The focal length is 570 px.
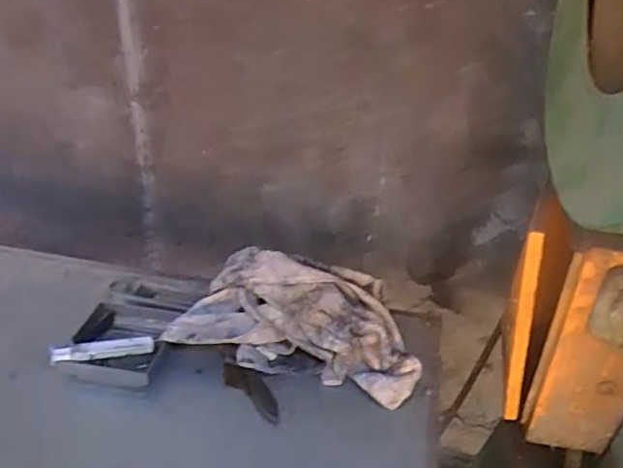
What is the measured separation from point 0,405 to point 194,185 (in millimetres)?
973

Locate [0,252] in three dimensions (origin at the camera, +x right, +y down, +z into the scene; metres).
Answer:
(-0.440, 0.028, 0.866)

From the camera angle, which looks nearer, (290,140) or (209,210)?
(290,140)

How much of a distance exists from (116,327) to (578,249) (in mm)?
544

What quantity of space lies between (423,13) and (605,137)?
0.76 metres

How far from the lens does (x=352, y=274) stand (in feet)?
2.26

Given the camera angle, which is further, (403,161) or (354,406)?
(403,161)

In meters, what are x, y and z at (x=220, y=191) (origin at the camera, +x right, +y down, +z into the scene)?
(-0.235, -0.110, 1.540)

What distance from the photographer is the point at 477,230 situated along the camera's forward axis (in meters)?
1.35

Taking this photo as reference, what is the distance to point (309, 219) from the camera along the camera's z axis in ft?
4.84

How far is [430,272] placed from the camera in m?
1.43

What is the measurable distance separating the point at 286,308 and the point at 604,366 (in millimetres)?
365

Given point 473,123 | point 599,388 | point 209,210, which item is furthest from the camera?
point 209,210

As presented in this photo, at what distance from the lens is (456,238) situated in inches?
54.28

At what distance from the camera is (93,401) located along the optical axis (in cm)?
64.6

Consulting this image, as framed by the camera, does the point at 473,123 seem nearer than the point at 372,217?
Yes

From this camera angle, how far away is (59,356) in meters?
0.65

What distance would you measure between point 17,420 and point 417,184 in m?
0.96

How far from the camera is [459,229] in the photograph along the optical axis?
1360 mm

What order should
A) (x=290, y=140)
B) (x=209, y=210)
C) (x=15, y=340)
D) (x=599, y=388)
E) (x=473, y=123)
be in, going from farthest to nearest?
(x=209, y=210) > (x=290, y=140) > (x=473, y=123) > (x=15, y=340) > (x=599, y=388)

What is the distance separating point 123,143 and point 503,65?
3.131 feet

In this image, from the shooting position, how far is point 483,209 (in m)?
1.33

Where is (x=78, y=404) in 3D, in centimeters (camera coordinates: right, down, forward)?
(-25.1, 18.6, 64.2)
